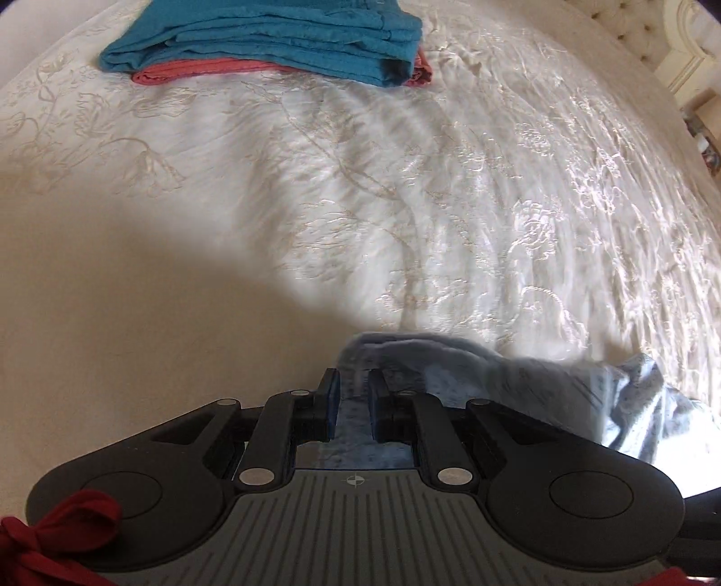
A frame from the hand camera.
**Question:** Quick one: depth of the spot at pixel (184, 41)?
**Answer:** 20.4 centimetres

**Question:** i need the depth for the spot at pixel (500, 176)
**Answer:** 25.7 centimetres

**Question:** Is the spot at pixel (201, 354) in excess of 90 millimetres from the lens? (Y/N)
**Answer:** Y

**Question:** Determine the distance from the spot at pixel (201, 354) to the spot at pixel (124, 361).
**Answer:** 4.5 centimetres

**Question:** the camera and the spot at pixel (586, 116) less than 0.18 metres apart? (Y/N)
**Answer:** N

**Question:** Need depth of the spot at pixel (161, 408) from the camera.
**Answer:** 14.5 centimetres

